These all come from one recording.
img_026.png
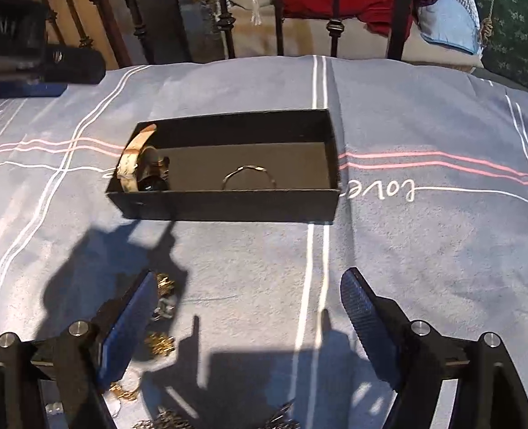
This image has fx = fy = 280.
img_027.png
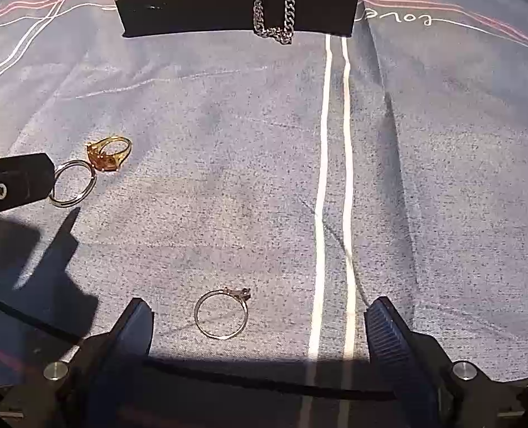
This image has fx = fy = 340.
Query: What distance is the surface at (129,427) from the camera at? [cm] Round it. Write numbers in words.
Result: ten centimetres
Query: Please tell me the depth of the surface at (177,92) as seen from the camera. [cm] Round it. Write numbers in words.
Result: twenty centimetres
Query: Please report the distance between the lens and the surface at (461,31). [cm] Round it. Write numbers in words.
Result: twenty-four centimetres
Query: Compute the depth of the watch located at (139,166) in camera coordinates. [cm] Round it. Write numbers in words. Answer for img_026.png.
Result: twenty-two centimetres
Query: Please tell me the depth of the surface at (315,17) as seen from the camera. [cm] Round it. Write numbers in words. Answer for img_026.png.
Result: eighty-two centimetres
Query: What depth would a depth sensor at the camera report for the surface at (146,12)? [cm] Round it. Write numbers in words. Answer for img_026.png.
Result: eighty-six centimetres
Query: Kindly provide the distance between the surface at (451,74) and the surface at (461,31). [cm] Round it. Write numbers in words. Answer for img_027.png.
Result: seven centimetres
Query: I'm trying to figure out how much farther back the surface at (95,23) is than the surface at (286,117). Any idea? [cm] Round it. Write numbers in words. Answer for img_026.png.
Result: twenty-six centimetres
